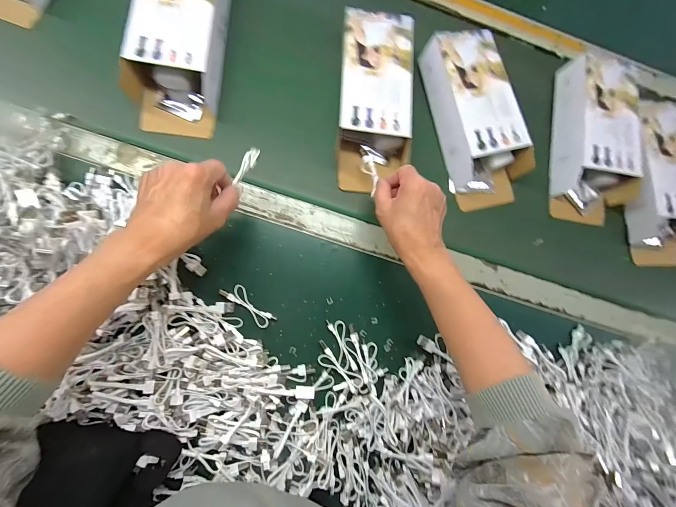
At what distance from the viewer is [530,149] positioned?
1.440 feet

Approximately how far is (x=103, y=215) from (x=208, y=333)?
0.171 meters

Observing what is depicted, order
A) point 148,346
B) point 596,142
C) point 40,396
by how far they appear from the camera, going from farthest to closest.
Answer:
point 596,142
point 148,346
point 40,396

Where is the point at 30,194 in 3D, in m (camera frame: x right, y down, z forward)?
(-0.337, -0.065, 0.327)

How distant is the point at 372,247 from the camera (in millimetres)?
426

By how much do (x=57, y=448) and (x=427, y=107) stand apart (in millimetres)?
634

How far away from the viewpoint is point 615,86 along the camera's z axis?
1.507ft

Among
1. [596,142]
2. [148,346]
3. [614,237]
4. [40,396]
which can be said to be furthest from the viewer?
[614,237]

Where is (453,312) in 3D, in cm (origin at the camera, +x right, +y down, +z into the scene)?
(11.4, 5.8, 29.5)

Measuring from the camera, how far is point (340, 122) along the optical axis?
399 mm

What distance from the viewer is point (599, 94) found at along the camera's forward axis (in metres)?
0.459

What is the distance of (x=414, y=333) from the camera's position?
415 mm

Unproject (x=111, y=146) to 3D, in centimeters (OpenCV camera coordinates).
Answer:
(-30.1, -14.2, 39.7)

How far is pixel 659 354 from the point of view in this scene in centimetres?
42.9

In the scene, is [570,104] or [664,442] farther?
[570,104]

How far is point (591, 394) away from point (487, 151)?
1.179 ft

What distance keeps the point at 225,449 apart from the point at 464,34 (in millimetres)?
645

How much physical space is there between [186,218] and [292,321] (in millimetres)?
190

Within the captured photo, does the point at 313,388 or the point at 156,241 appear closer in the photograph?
the point at 156,241

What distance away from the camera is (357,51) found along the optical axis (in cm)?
41.6

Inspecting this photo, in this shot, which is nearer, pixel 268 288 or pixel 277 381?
pixel 277 381

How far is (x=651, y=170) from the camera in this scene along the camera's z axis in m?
0.449

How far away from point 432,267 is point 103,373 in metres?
0.365
